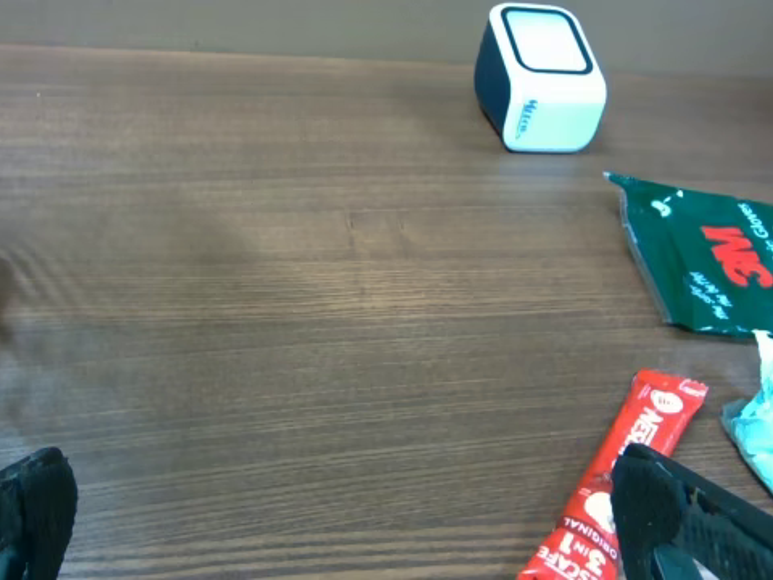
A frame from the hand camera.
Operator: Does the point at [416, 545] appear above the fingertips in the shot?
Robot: No.
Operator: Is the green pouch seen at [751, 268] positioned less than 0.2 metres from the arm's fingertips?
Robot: no
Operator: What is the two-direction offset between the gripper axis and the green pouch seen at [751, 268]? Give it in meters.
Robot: The sideways and vertical offset from the gripper's axis to the green pouch seen at [751, 268] is 0.275 metres to the right and 0.069 metres down.
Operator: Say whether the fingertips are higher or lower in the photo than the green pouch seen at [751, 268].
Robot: The fingertips are lower in the photo.
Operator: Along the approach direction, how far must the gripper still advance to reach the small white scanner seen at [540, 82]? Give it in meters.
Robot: Close to 0.393 metres.
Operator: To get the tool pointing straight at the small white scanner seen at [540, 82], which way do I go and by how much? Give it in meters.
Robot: Move the gripper 0.159 metres to the right and 0.038 metres up.
